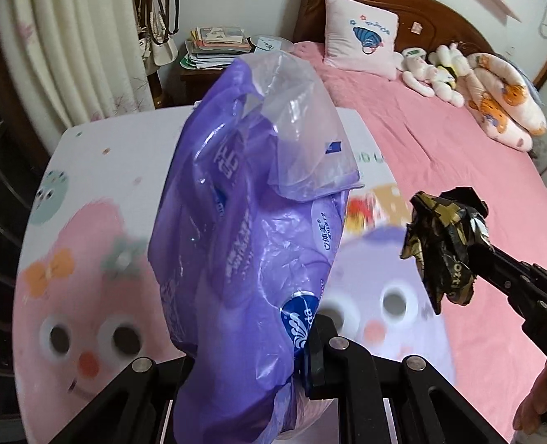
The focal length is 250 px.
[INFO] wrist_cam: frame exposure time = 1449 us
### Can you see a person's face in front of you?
No, I can't see a person's face.

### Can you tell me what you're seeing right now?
A crumpled purple wrapper is held up in front of a pale printed surface, with a dark robotic arm on the right and a pink-covered bed with a pillow and soft toys behind.

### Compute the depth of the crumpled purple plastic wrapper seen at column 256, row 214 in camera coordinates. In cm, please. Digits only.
6.8

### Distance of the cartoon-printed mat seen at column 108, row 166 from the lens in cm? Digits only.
32.9

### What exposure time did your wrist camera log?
The logged exposure time was 1449 us.

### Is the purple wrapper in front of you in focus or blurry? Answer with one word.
Focused

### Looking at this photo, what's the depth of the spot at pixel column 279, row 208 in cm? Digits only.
7.2

